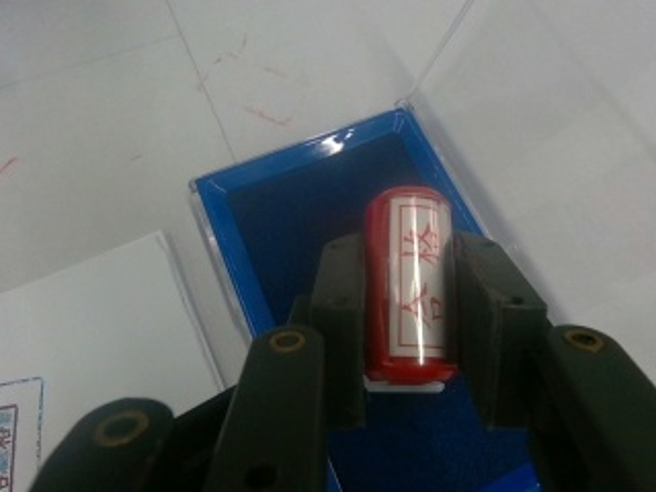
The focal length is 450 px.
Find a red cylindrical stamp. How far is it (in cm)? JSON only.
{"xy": [408, 230], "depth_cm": 9.5}
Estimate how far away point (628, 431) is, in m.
0.052
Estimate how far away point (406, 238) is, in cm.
9.4
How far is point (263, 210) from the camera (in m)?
0.152
